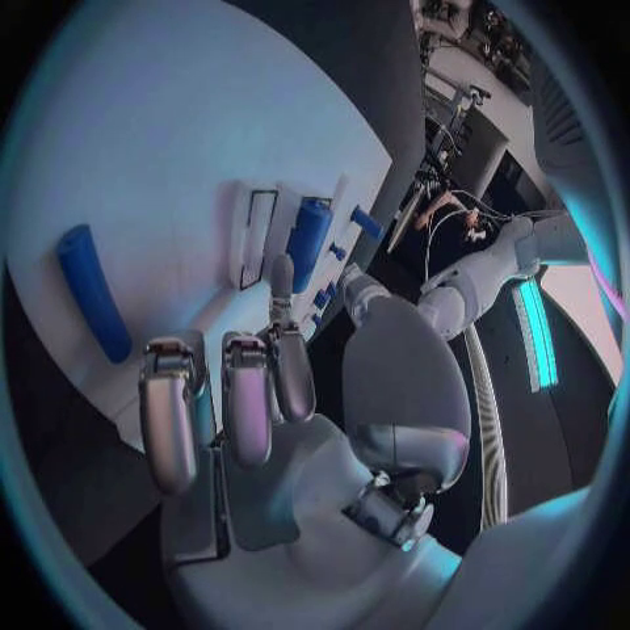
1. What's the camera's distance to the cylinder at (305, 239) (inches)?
It's roughly 4.6 inches from the lens.
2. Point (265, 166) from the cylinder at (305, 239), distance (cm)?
About 4.7 centimetres.
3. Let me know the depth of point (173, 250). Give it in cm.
Point (173, 250) sits about 6.9 centimetres away.
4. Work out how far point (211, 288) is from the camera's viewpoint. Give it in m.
Maybe 0.103 metres.
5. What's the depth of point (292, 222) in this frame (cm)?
It's roughly 12.1 centimetres from the lens.
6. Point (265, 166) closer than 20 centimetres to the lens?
yes
